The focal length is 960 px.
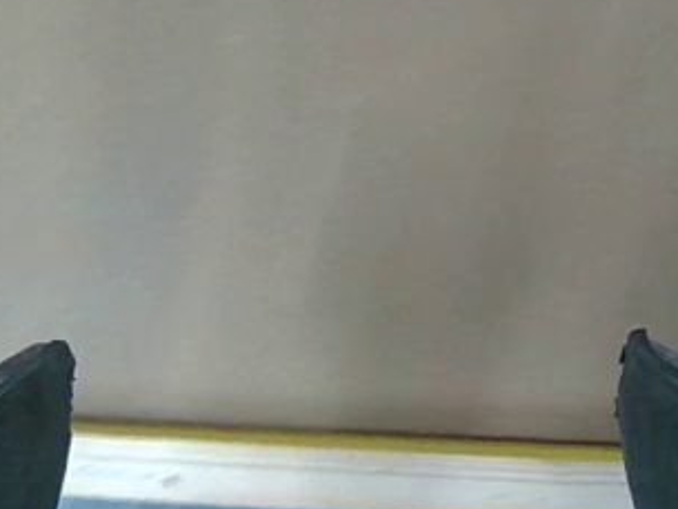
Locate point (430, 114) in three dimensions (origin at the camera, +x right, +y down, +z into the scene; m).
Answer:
(0.021, -0.032, 0.221)

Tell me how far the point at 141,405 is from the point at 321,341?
49 millimetres

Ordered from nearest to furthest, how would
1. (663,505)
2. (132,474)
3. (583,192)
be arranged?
(663,505)
(583,192)
(132,474)

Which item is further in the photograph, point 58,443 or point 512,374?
point 512,374

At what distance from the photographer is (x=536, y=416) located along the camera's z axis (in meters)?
0.226

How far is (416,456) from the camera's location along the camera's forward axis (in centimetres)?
23.0

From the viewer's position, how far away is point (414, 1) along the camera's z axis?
0.218m

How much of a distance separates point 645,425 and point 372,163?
0.108 meters

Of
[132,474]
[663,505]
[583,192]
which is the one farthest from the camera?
[132,474]

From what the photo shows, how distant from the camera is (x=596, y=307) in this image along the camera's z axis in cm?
22.1

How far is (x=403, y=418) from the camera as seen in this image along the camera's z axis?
9.11 inches

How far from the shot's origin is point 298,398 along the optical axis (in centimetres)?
23.4

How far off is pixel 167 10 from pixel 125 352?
0.084 meters

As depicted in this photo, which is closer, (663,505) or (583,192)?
(663,505)

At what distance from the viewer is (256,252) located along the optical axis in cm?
23.1

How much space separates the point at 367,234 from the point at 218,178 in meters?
0.038

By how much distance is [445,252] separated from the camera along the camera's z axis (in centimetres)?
22.4

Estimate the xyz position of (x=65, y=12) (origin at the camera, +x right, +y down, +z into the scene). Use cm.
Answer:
(-6.5, -5.8, 23.0)

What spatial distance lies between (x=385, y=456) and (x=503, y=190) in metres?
0.070

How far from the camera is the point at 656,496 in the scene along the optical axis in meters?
0.129

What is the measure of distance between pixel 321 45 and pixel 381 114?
21 millimetres

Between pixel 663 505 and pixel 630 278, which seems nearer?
pixel 663 505

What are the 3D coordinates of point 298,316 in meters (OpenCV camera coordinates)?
(-0.009, 0.015, 0.232)
